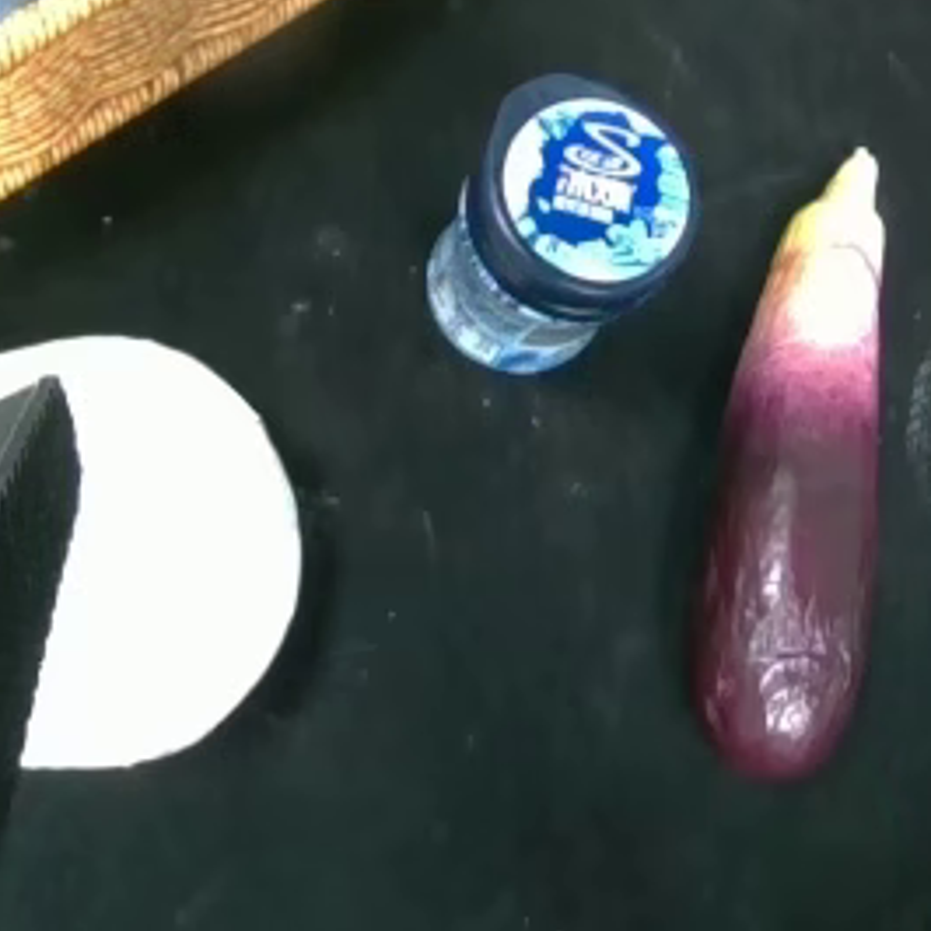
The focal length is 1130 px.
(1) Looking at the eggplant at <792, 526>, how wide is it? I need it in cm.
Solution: 3.6 centimeters.
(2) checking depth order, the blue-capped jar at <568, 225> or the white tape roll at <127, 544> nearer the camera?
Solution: The blue-capped jar.
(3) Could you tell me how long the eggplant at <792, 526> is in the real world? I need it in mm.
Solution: 153 millimeters.
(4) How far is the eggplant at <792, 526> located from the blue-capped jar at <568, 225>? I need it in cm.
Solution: 9.6 centimeters.
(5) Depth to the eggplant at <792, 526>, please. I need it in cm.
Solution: 26.8 centimeters.
